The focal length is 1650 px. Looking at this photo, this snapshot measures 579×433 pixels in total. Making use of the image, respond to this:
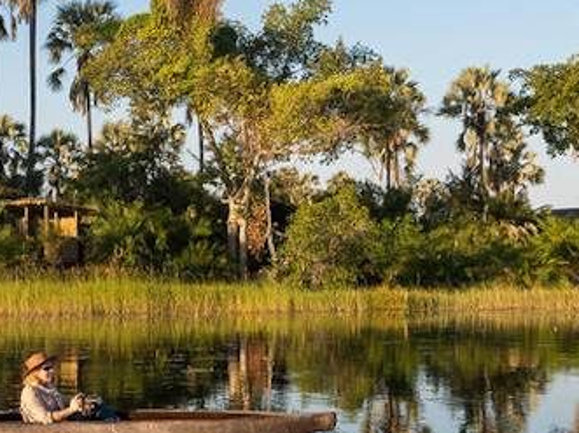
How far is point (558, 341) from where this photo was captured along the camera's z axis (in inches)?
1124

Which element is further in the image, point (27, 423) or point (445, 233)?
point (445, 233)

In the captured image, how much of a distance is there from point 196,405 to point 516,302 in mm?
21380

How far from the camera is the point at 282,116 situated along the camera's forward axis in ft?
137

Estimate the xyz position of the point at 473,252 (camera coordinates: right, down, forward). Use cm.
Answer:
(456, 89, 4201)

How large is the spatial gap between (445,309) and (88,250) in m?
9.95

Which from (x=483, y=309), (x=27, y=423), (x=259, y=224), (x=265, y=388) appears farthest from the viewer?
(x=259, y=224)

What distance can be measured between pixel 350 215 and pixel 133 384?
19.1 metres

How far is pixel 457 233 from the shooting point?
141 feet

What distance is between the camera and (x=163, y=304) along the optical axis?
1355 inches

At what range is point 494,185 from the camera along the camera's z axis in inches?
2516

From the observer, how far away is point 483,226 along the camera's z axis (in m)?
44.4

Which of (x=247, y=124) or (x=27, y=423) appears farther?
(x=247, y=124)

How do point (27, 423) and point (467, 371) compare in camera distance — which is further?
point (467, 371)

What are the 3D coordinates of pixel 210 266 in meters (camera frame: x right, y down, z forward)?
(-2.02, 1.28, 42.21)

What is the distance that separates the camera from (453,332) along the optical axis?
101ft

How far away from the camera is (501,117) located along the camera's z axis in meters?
62.5

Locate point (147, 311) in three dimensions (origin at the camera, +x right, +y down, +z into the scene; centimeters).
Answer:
(-295, 199, 3427)

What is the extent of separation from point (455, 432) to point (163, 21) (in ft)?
98.6

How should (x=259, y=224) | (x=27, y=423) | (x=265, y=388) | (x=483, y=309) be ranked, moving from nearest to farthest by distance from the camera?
(x=27, y=423) → (x=265, y=388) → (x=483, y=309) → (x=259, y=224)

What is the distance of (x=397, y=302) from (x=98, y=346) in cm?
1170

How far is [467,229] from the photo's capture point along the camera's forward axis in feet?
141

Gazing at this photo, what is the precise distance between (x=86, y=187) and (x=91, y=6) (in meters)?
9.58
